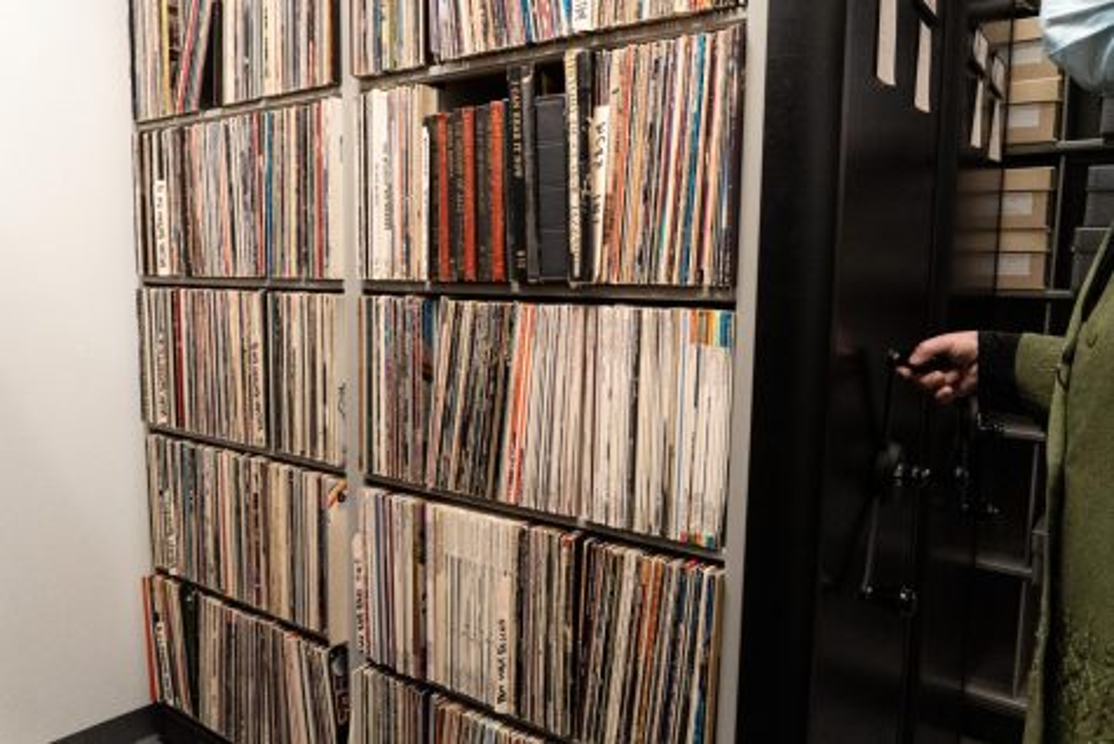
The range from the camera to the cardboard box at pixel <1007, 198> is 228 cm.
